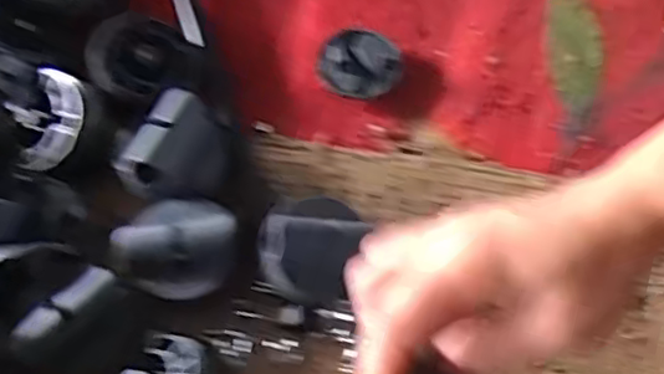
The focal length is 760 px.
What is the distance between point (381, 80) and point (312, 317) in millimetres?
175

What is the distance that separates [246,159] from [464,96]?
0.512 ft

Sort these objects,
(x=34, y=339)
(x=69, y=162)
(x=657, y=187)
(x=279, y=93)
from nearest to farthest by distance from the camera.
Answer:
1. (x=657, y=187)
2. (x=34, y=339)
3. (x=69, y=162)
4. (x=279, y=93)

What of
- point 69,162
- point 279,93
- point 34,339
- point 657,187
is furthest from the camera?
point 279,93

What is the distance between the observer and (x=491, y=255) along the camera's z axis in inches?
10.39

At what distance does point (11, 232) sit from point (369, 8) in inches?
11.18

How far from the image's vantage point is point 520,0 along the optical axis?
55.8cm

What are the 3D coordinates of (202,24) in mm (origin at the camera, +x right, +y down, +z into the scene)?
(-91, -116, 557)

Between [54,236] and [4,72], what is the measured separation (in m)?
0.108

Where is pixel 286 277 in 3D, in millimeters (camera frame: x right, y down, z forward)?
(-25, 51, 435)

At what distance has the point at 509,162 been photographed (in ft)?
1.649

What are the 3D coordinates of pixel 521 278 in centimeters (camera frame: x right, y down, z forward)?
(6.7, 3.2, 26.2)

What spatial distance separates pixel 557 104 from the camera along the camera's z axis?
524 millimetres

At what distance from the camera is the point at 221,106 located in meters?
0.521

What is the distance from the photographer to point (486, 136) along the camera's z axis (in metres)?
0.513

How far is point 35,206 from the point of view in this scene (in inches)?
18.69

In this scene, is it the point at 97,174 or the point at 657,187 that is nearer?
the point at 657,187

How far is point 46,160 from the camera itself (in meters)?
0.485

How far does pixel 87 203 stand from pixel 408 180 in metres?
0.203

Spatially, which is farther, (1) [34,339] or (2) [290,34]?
(2) [290,34]

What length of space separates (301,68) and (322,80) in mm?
25

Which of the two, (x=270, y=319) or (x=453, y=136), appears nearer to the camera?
(x=270, y=319)

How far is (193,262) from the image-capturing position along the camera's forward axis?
45.5 centimetres
